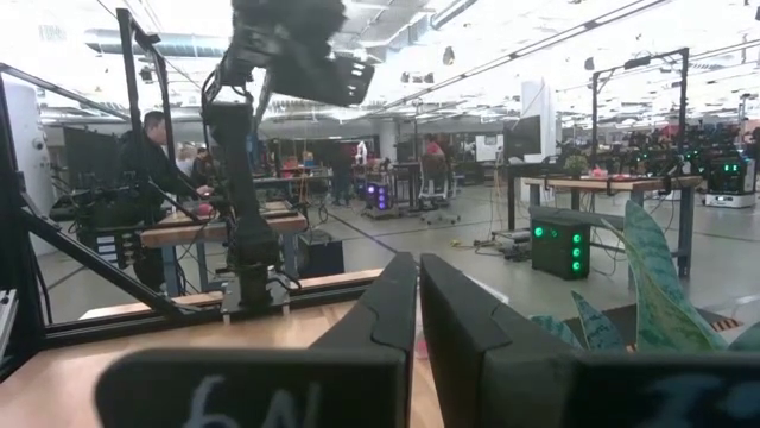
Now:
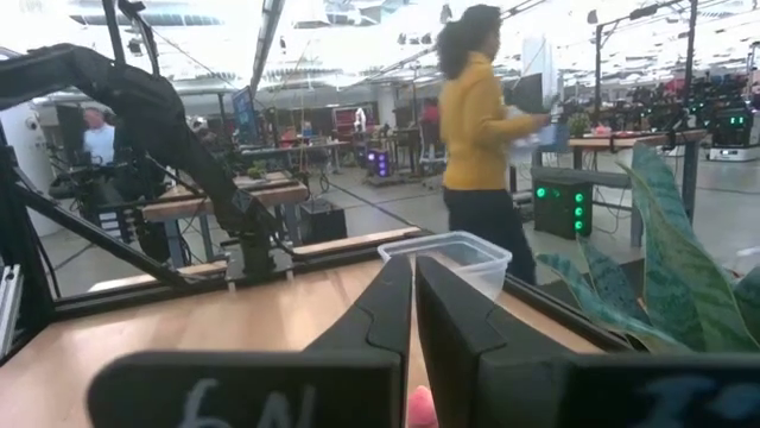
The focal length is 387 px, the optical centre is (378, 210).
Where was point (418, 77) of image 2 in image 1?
[420, 114]
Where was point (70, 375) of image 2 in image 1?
[58, 407]
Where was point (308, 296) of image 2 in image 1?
[303, 332]
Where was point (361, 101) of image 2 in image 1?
[363, 135]
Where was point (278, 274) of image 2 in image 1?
[274, 308]
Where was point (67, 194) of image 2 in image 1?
[67, 216]
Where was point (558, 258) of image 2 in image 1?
[551, 319]
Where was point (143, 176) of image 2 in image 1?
[144, 201]
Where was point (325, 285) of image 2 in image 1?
[321, 321]
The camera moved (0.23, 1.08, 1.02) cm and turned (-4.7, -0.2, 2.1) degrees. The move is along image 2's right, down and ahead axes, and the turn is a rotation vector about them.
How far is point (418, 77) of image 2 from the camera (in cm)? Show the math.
Same point in image 1: (420, 114)
Lens distortion: small
With the camera's turn undone = (420, 114) rotated by (4.7, 0.2, -2.1) degrees = (418, 78)
Disparity in y = 78 − 77 = 1 px, too small to triangulate
Depth by eye ≈ 505.8 cm
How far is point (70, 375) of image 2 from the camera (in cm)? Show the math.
Same point in image 1: (58, 407)
Lens distortion: small
With the camera's turn undone = (58, 407) rotated by (4.7, 0.2, -2.1) degrees = (79, 379)
Disparity in x = 79 − 70 = 9 px, too small to triangulate
Depth by eye ≈ 50.3 cm
